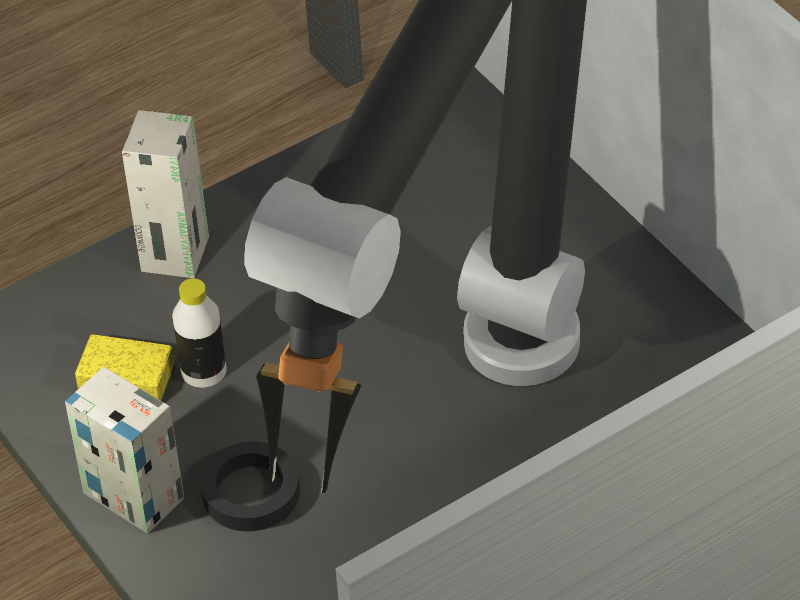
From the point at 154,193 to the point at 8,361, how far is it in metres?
0.265

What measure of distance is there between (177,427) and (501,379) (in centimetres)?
37.9

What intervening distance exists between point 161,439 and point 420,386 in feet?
1.152

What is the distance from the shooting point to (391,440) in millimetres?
3137

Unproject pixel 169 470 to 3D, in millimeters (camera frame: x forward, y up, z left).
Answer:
(3036, -189, 255)

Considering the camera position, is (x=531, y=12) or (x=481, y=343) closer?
(x=531, y=12)

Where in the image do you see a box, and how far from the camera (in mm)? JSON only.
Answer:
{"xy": [166, 193], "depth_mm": 3220}

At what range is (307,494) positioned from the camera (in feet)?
10.134

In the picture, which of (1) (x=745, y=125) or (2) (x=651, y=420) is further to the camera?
(1) (x=745, y=125)

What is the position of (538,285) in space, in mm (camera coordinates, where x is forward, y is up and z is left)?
(3092, 16, -156)

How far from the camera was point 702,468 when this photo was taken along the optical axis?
249.7 centimetres

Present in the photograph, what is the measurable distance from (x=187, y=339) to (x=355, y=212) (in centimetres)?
62.3

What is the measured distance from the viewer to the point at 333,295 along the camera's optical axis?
2563mm

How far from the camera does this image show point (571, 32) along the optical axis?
2.908 meters

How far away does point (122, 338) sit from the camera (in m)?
3.212

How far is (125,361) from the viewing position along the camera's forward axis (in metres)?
3.185

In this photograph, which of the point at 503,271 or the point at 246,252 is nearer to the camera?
the point at 246,252

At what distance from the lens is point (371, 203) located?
2.595 m
